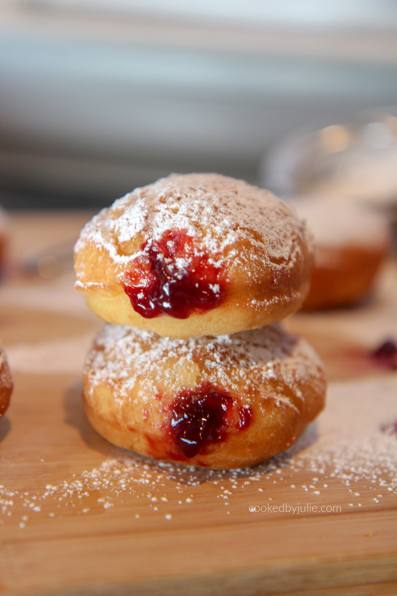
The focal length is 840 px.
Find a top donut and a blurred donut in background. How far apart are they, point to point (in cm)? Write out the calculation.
Top donut: pixel (194, 258), depth ≈ 23.9 cm
Blurred donut in background: pixel (343, 249), depth ≈ 40.2 cm
Difference across the image ≈ 7.2 cm
Depth difference = 40.2 - 23.9 = 16.3 cm
Total distance = √(difference across the image² + depth difference²) = √(7.2² + 16.3²) = 17.8 cm
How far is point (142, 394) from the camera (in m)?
0.253
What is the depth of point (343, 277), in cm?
40.8
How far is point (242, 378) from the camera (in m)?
0.254
